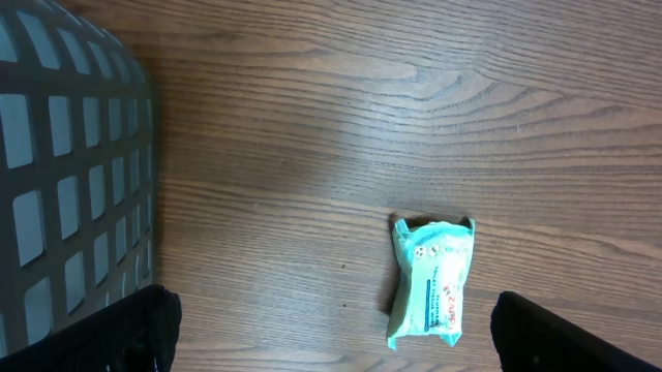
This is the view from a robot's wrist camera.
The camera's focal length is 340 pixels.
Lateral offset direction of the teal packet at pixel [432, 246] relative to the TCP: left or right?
Right
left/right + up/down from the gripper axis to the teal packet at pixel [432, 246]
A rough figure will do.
Right: 86 mm, down: 99 mm
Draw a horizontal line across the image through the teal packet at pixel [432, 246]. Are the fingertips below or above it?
Below
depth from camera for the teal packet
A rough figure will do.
285 mm
